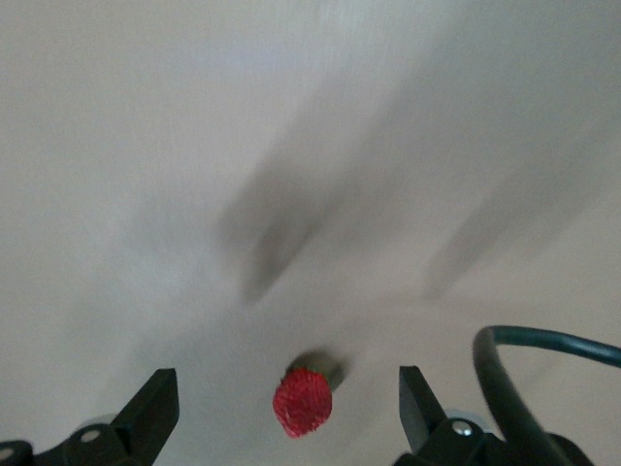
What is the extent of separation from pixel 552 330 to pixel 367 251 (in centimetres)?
10.8

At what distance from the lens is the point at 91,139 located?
17.2cm

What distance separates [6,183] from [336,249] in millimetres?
164

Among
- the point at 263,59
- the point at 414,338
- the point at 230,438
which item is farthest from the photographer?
the point at 230,438

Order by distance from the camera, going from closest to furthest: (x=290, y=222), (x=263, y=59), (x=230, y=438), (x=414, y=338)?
(x=263, y=59) → (x=290, y=222) → (x=414, y=338) → (x=230, y=438)

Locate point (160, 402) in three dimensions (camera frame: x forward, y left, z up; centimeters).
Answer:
(13.2, 5.4, -6.0)

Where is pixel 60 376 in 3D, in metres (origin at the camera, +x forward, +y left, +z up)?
(0.216, 0.147, -0.082)

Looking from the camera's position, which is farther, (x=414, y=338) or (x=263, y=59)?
(x=414, y=338)

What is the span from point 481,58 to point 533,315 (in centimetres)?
13.5

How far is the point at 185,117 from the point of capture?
169mm

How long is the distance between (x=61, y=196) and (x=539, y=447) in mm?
210

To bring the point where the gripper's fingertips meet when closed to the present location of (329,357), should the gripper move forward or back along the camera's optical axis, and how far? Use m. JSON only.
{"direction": "forward", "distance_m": 0.049}

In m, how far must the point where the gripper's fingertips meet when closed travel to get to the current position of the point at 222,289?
0.059

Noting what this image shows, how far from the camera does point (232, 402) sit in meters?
0.222

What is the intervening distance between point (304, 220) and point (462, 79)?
9.6 centimetres

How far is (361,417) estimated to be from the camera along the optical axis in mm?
226

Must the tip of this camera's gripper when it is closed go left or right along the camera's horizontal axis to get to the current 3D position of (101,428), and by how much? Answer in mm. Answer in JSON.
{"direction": "left", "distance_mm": 50}

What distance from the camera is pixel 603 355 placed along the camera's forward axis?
187 millimetres

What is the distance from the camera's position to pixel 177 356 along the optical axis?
8.32 inches

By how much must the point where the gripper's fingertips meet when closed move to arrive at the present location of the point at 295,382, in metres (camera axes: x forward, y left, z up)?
(0.048, -0.001, -0.024)

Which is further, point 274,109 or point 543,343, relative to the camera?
point 543,343

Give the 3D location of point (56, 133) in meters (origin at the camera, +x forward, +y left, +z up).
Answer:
(0.171, 0.118, 0.047)

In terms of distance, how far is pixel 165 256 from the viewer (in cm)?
19.1

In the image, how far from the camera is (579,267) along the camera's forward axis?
0.194m

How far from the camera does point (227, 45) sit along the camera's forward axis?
0.160 meters
